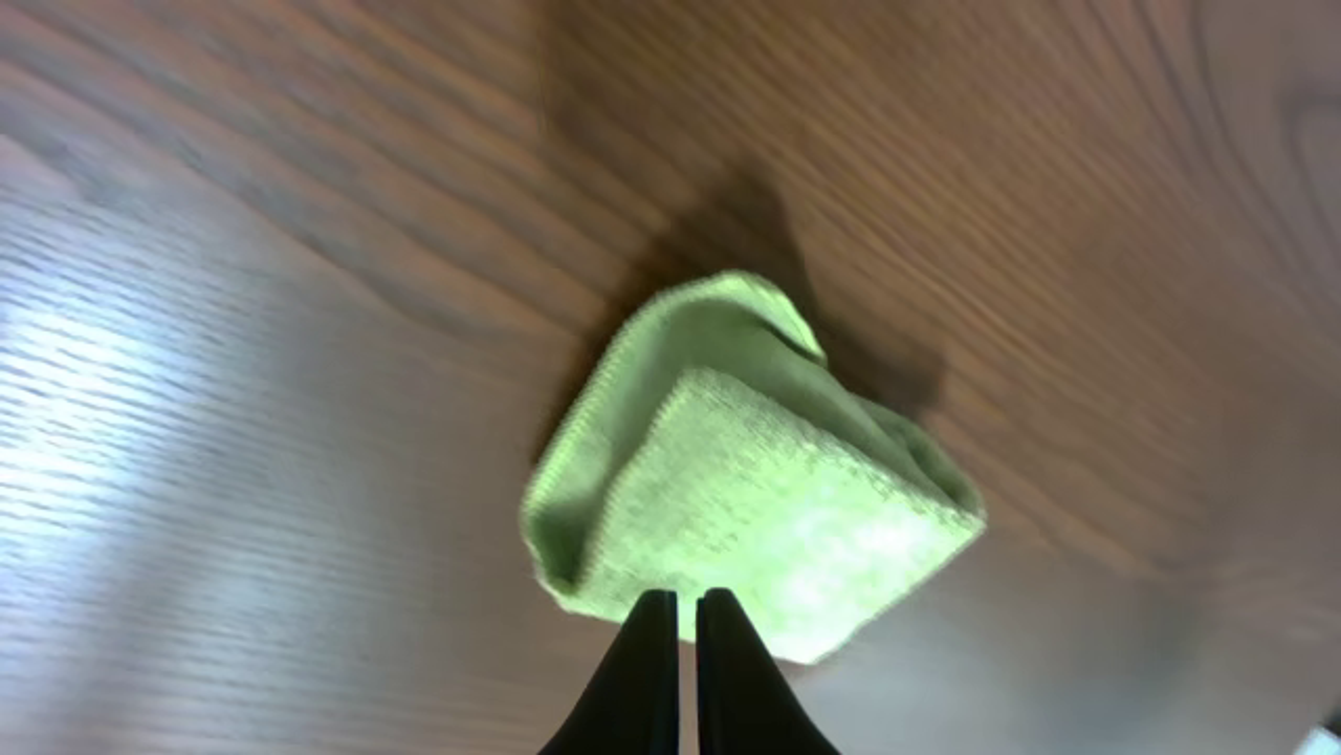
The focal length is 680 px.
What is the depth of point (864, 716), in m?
0.37
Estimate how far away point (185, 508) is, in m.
0.19
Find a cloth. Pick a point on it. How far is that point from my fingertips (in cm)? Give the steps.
Where the fingertips would meet: at (669, 620), depth ≈ 9.5 cm
Cloth: at (734, 479), depth ≈ 20.8 cm
Ahead = object depth - fingertip depth = 20.8 - 9.5 = 11.3 cm
Right of the fingertips ≈ 1.9 cm
Down from the fingertips ≈ -0.3 cm
Total distance = √(ahead² + right² + down²) = √(11.3² + 1.9² + (-0.3)²) = 11.5 cm
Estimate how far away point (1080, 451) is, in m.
0.36
